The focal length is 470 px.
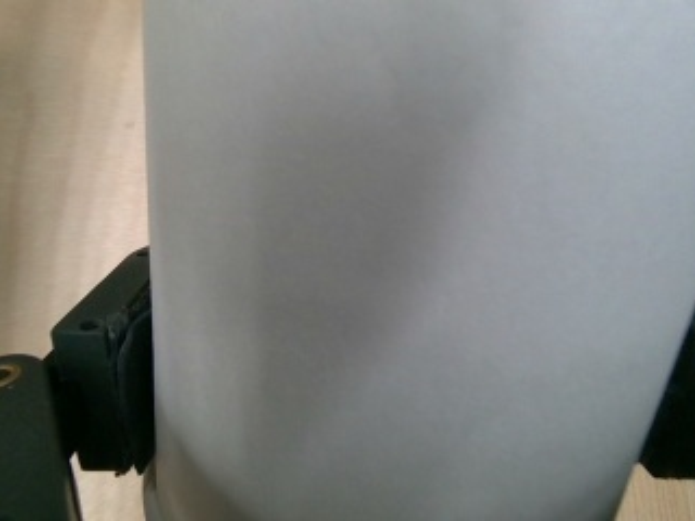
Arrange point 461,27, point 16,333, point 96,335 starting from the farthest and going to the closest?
point 16,333 > point 96,335 > point 461,27

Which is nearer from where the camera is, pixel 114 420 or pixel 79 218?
pixel 114 420

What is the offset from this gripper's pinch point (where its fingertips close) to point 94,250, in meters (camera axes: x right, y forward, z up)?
(-0.084, 0.032, 0.010)

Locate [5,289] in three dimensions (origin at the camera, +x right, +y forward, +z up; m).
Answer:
(-0.105, 0.137, -0.009)

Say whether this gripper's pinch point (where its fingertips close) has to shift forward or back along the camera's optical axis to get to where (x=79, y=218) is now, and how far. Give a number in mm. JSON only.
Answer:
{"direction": "forward", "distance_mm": 33}

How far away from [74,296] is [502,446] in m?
0.132

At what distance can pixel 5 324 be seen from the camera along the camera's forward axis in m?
0.135

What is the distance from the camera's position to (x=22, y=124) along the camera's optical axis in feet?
0.489

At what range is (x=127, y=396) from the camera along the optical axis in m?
0.070

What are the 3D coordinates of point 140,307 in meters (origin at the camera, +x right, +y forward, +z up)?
(-0.034, 0.074, -0.008)

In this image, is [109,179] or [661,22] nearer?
[661,22]

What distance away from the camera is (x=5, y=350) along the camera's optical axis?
133 millimetres

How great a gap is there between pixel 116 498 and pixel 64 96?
13.1 centimetres

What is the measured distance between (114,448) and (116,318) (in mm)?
21

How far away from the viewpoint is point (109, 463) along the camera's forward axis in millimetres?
72

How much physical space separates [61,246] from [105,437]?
0.095 m

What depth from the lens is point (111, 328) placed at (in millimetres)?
67

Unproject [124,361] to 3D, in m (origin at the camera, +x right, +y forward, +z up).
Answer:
(-0.034, 0.069, -0.015)

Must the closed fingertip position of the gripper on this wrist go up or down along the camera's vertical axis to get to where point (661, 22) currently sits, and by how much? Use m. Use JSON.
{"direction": "up", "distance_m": 0.028}

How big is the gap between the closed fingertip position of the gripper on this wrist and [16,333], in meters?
0.107

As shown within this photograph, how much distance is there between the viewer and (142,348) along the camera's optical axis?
73 millimetres

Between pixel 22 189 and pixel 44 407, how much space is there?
0.383 feet

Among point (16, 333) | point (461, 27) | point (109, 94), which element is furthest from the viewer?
point (109, 94)

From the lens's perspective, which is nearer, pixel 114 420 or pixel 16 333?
pixel 114 420

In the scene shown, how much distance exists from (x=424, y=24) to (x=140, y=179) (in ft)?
0.439

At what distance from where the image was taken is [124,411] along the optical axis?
70 millimetres

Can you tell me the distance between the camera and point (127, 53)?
16.2 centimetres
